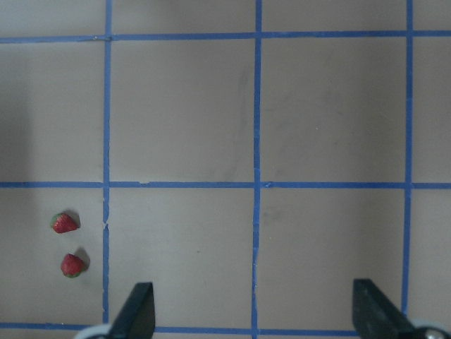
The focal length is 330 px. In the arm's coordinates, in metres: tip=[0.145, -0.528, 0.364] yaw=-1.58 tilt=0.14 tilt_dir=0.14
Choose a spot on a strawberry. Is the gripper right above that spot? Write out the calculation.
Strawberry: at (61, 222)
Spot straight below the gripper: (242, 214)
Error right in the image ≈ -0.282 m
Error up in the image ≈ -0.006 m
Image right, in the arm's axes = (cos(yaw), sin(yaw)) = (cos(-1.58), sin(-1.58)) = (-0.009, -1.000)
Image up, in the arm's axes = (-sin(yaw), cos(yaw)) = (1.000, -0.009)
Move = error right * image right + error up * image up = -0.282 * (-0.009, -1.000) + (-0.006) * (1.000, -0.009) = (-0.003, 0.282) m
Goal = tip + move = (0.145, -0.528) + (-0.003, 0.282) = (0.142, -0.246) m
Distance to move = sqrt((-0.003)^2 + 0.282^2) = 0.282 m
Lined up (within 0.02 m)? 0.282 >= 0.02, so no
